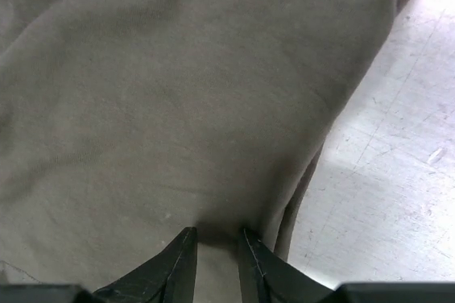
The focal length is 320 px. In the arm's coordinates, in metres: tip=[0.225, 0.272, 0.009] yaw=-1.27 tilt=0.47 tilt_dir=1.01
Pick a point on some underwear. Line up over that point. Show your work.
Underwear: pixel (164, 118)
Where the gripper would land: (211, 229)
Offset right in the image ≈ -0.020 m
Offset up in the image ≈ 0.051 m
Image right, in the arm's axes = (cos(yaw), sin(yaw)) = (cos(-1.27), sin(-1.27)) = (0.296, -0.955)
Image up, in the arm's axes = (-sin(yaw), cos(yaw)) = (0.955, 0.296)
Move = offset right * image right + offset up * image up = -0.020 * (0.296, -0.955) + 0.051 * (0.955, 0.296) = (0.043, 0.034) m
Target = tip + move = (0.225, 0.272) + (0.043, 0.034) = (0.268, 0.306) m
Length of the move = sqrt(0.043^2 + 0.034^2) = 0.055 m
Already lined up (within 0.02 m)? 0.055 >= 0.02, so no
